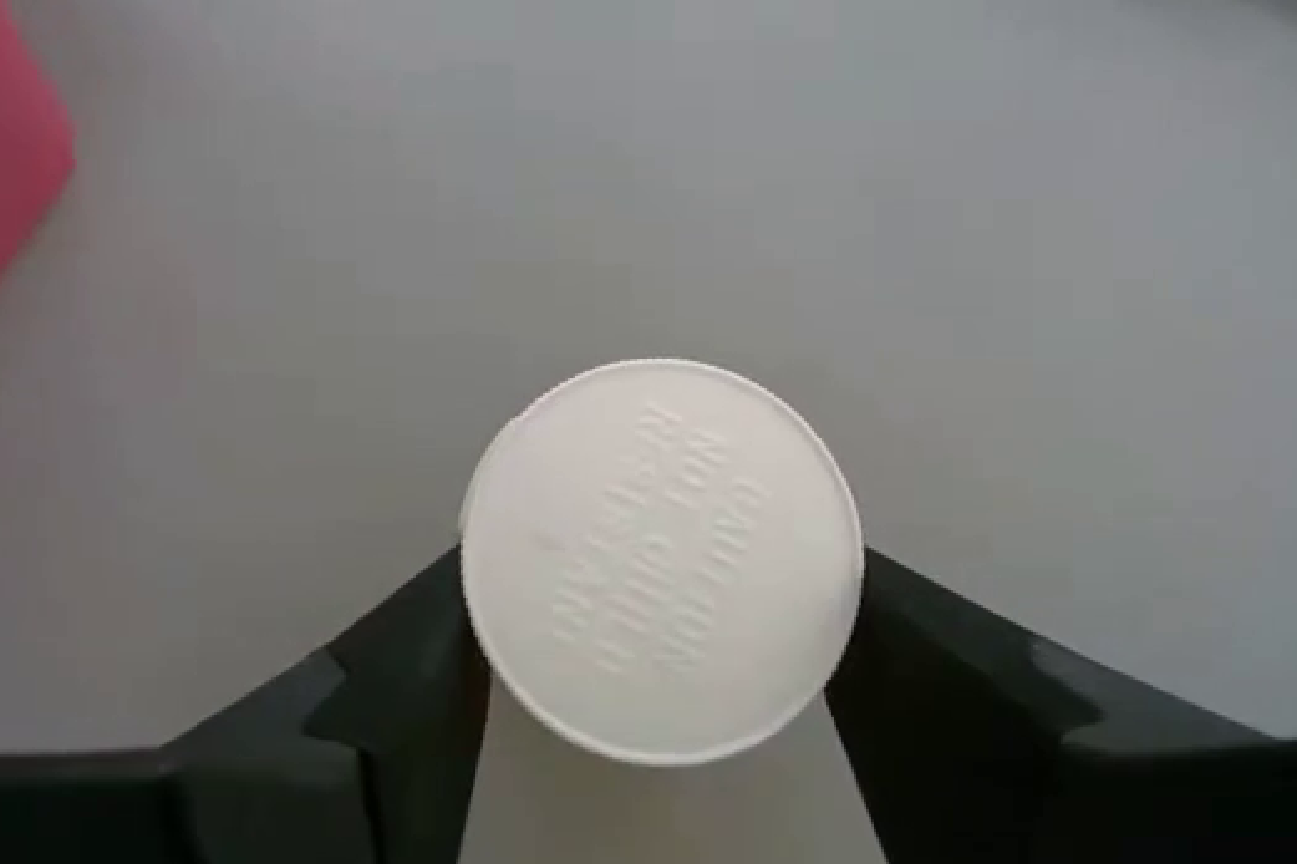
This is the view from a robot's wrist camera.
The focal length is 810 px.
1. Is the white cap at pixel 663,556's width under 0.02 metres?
No.
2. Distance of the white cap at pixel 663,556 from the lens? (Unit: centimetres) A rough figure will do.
9
